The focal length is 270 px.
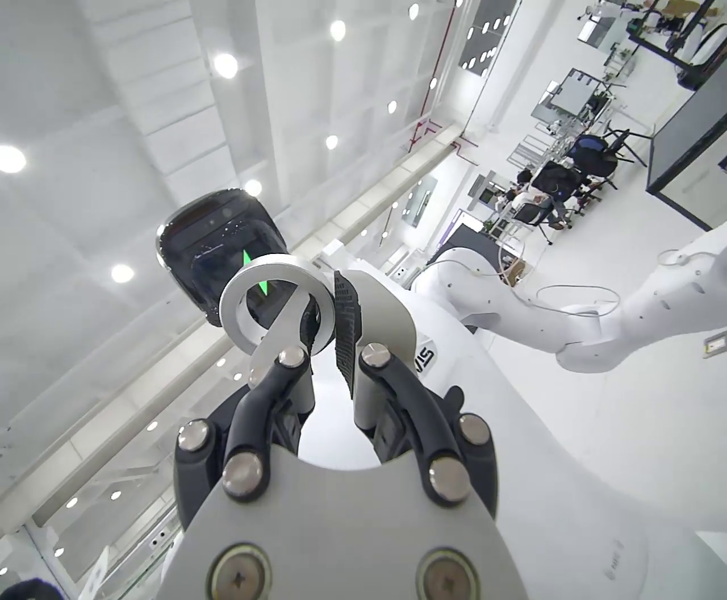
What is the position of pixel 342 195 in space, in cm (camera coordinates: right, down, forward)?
(-12.2, -188.6, 537.0)

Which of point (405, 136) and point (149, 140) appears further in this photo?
point (405, 136)

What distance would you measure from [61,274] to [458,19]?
7189 mm

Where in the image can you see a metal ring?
[233,310]

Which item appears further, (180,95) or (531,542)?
(180,95)

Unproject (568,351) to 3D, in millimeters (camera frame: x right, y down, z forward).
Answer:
(386, 105, 453)

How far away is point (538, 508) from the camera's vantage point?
245mm

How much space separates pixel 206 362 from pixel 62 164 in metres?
3.015

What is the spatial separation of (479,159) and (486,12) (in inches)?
99.84

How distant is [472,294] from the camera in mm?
419

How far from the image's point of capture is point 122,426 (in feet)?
12.175

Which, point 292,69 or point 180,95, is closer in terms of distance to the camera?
point 180,95

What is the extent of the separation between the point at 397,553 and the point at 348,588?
0.40 inches

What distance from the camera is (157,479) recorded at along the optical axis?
4833mm

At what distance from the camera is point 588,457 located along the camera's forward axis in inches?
49.56

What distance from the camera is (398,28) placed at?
402.0cm

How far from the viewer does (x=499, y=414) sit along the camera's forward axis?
279 mm

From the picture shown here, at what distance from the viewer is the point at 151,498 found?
4.807 metres
